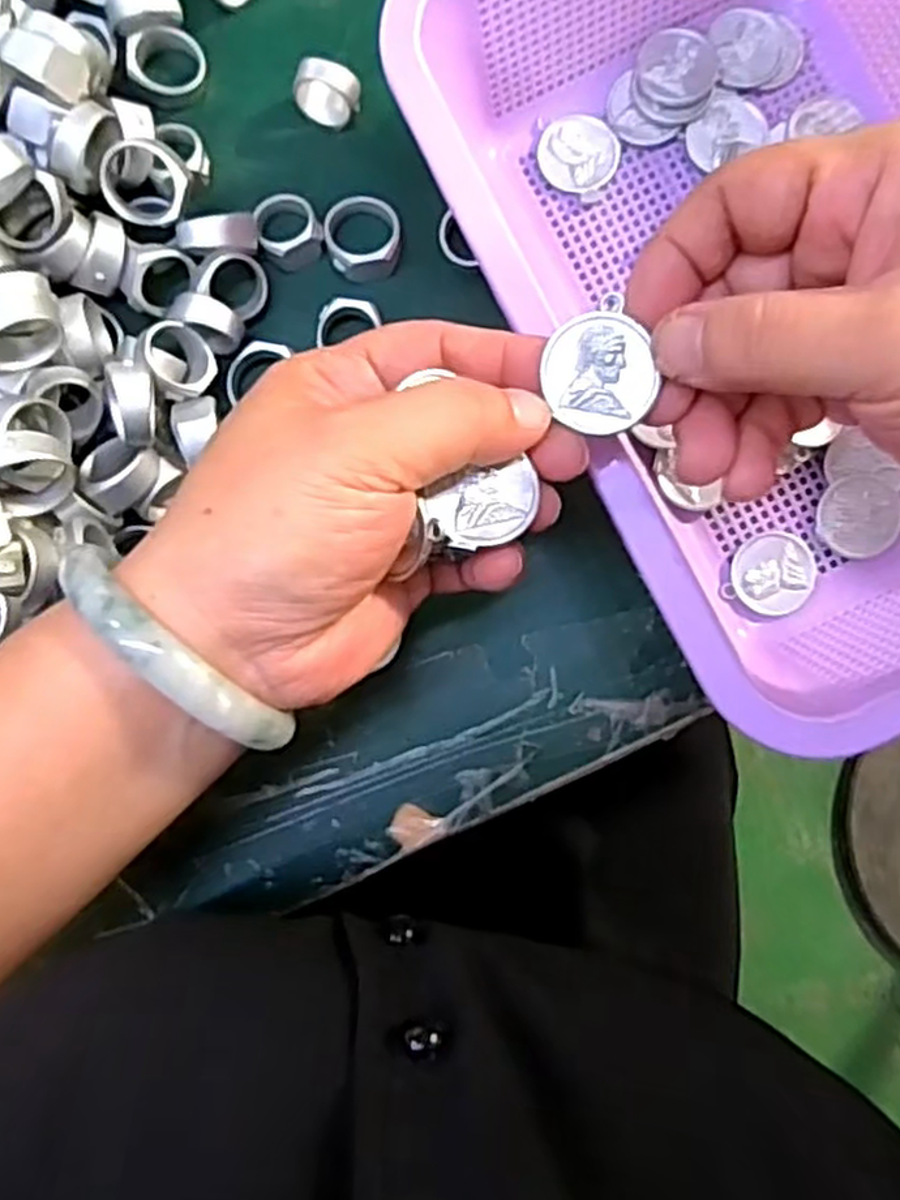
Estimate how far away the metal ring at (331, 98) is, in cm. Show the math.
Edges: (326, 58), (326, 130)
True span ≈ 2.6 cm
Apparent span = 130 - 58 = 72 px
Focal length ≈ 910 px
Depth = focal length × true span / apparent span = 910 × 2.6 / 72 = 32.9 cm
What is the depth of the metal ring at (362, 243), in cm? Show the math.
Edges: (362, 195), (362, 281)
True span ≈ 3.1 cm
Apparent span = 281 - 195 = 86 px
Depth = focal length × true span / apparent span = 910 × 3.1 / 86 = 32.8 cm
